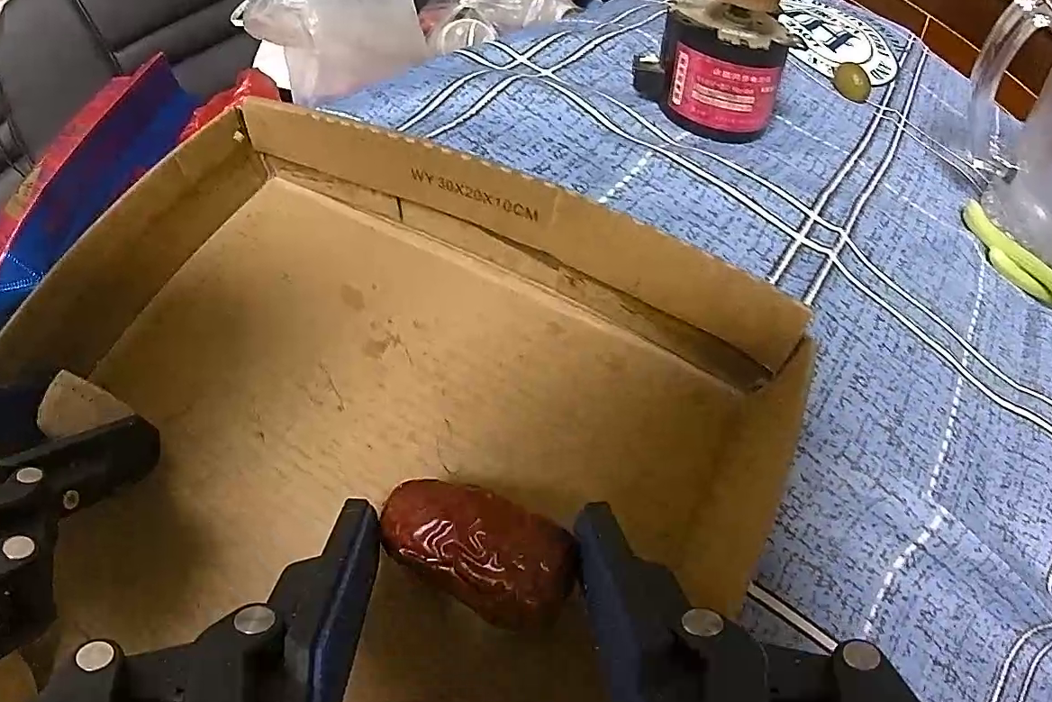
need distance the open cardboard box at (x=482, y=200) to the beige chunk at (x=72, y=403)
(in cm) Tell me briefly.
Approximately 13.1 centimetres.
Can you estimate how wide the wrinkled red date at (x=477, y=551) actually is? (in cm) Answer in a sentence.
I'd say 2.4 centimetres.
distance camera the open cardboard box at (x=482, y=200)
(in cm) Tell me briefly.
Roughly 15.1 centimetres from the viewpoint.
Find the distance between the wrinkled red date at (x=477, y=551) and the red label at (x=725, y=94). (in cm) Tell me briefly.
Best guess: 20.7 centimetres.
